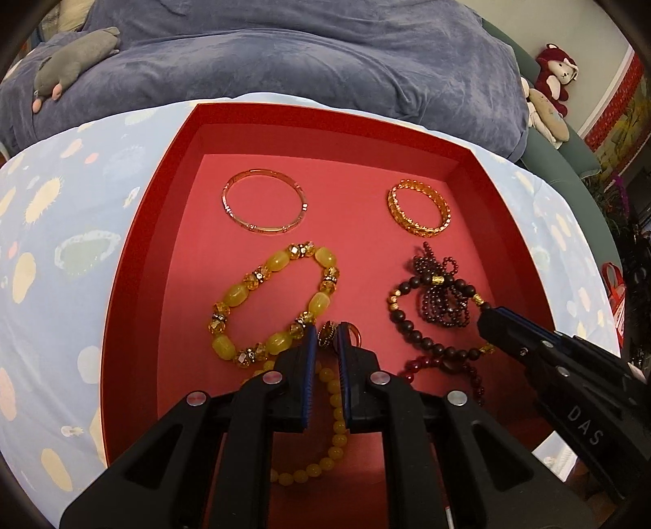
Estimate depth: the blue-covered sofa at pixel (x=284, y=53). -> Approximately 19.5 inches
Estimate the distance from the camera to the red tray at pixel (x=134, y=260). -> Approximately 3.4 inches
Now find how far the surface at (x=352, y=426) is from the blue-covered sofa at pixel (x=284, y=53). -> Approximately 30.2 inches
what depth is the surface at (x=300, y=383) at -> Approximately 3.1 inches
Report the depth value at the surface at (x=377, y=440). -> Approximately 4.2 inches
